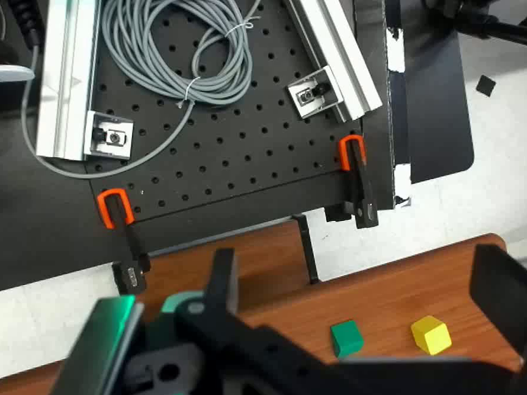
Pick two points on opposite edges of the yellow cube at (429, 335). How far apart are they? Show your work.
True size ≈ 4.1 cm
Endpoints: (414, 342), (447, 329)
Size in the image = √((447 - 414)² + (342 - 329)²) = 35 px
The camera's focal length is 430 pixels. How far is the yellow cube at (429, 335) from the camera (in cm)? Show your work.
Depth = focal length × true size / size in the image = 430 × 4.1 / 35 = 50.4 cm
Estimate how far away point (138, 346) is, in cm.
10.5
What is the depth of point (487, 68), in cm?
137.2
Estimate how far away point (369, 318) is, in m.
0.51
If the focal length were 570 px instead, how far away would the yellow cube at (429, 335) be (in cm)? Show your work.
Depth = focal length × true size / size in the image = 570 × 4.1 / 35 = 66.8 cm
